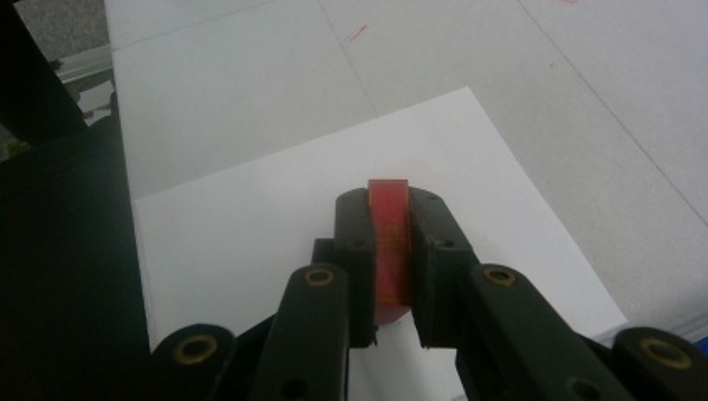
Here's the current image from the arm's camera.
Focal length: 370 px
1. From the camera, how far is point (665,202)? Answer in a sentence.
I'd estimate 13.5 centimeters.
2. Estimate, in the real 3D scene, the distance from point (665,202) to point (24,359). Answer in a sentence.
That's roughly 23.5 centimeters.
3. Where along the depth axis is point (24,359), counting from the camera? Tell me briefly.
Roughly 12.4 centimeters.
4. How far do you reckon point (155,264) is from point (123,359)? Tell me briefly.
About 3.3 centimeters.
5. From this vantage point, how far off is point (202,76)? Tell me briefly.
About 16.9 centimeters.
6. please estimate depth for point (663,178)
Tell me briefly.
Around 13.9 centimeters.
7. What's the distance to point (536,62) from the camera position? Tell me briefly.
Looks like 16.4 centimeters.
